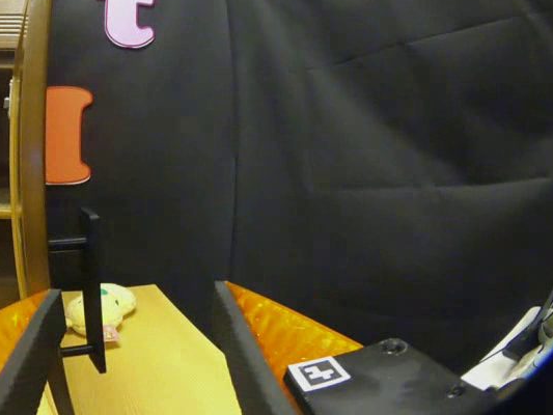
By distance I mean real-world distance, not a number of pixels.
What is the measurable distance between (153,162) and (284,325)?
0.879 meters

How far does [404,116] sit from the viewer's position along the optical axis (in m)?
0.723

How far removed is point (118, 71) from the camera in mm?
794

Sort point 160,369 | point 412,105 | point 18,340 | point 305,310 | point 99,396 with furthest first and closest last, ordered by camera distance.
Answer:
point 305,310 > point 412,105 > point 160,369 > point 99,396 > point 18,340

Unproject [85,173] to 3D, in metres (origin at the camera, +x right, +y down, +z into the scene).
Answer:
(-0.515, -0.096, 0.791)

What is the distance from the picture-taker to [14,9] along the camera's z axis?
0.239 metres

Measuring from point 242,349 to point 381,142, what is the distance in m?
0.750

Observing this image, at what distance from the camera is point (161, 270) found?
0.971 m

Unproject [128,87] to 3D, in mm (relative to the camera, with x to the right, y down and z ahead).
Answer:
(-409, -390, 819)

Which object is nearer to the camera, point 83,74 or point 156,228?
point 83,74

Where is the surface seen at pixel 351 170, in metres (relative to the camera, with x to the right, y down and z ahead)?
(0.192, -0.094, 0.826)

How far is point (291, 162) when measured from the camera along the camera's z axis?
0.933 m

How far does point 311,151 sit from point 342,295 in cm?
43.3

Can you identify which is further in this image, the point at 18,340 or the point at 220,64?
the point at 220,64

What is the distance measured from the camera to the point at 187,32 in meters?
0.893

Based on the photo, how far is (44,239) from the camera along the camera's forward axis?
0.123m

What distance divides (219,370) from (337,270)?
1.374ft

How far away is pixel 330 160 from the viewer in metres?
0.857

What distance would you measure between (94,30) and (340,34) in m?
0.717

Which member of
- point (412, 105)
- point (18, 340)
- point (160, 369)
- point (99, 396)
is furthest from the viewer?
point (412, 105)

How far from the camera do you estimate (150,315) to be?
774 millimetres

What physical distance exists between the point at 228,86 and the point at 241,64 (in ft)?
0.336

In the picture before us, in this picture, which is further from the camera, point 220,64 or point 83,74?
point 220,64
